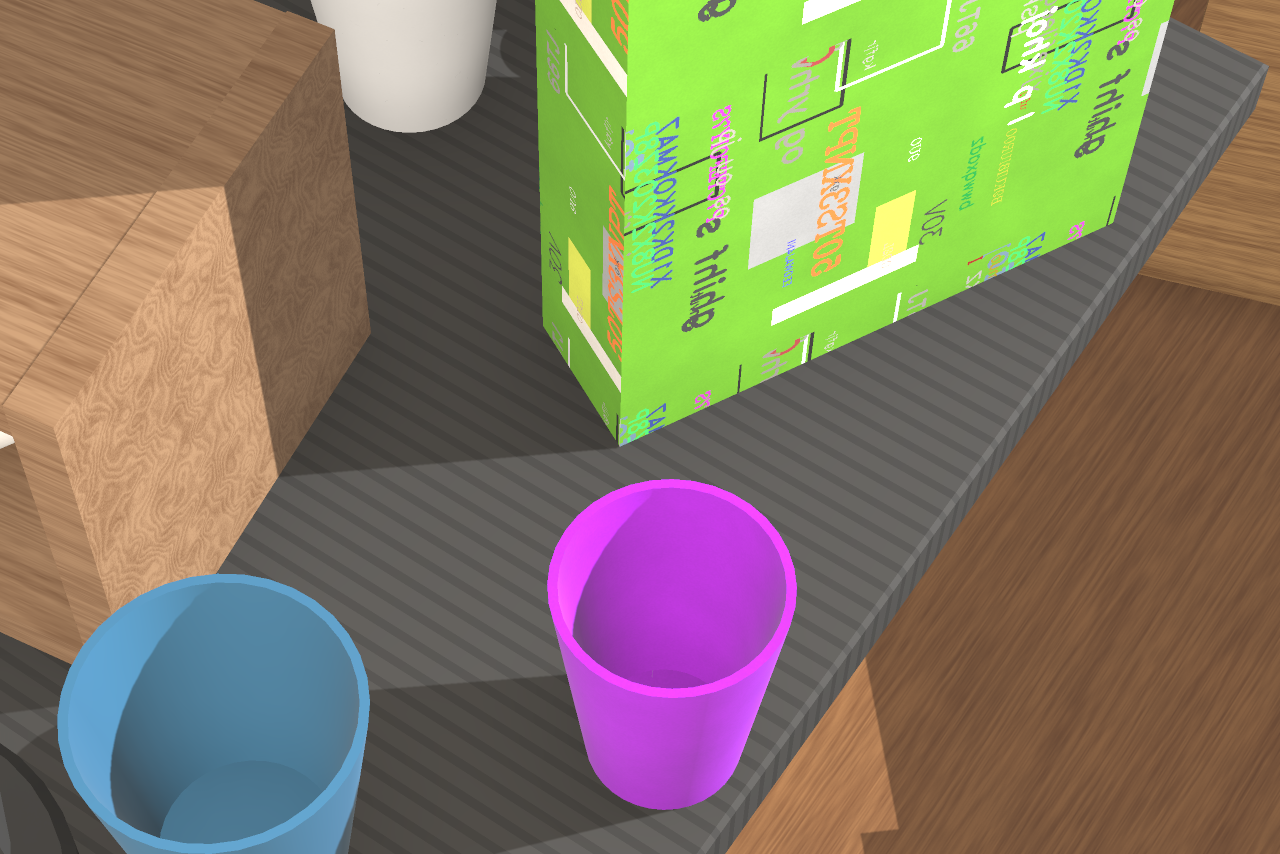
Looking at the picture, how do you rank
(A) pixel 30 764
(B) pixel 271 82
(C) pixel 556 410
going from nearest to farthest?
(B) pixel 271 82 → (A) pixel 30 764 → (C) pixel 556 410

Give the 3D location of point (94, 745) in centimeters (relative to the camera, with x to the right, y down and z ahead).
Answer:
(-16.1, 9.4, 79.7)

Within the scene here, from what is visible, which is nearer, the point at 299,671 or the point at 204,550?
the point at 299,671

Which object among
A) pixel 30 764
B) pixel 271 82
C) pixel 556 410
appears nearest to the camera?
pixel 271 82

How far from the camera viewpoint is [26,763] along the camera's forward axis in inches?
34.40

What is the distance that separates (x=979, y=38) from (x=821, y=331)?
0.459 feet

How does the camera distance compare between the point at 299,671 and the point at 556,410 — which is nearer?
the point at 299,671

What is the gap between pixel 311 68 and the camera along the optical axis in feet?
2.695

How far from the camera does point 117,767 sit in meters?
0.817

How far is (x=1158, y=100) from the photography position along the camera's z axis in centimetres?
103.0

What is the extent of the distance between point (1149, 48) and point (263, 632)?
1.168 ft

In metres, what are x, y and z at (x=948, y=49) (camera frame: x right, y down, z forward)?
(0.097, -0.119, 0.846)

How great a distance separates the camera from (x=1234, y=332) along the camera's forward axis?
1983 millimetres

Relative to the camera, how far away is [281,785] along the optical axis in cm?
86.7

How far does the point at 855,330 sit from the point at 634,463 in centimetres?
9.5

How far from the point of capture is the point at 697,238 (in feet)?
2.820

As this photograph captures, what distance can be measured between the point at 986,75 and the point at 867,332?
0.424 feet

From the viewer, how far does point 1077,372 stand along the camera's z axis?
1961 millimetres

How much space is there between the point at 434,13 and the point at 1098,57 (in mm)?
232

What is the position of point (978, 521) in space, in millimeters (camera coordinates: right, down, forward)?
(238, 66, 1893)

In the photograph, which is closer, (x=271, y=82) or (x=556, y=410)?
(x=271, y=82)

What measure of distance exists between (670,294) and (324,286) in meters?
0.119

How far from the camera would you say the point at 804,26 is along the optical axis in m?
0.797
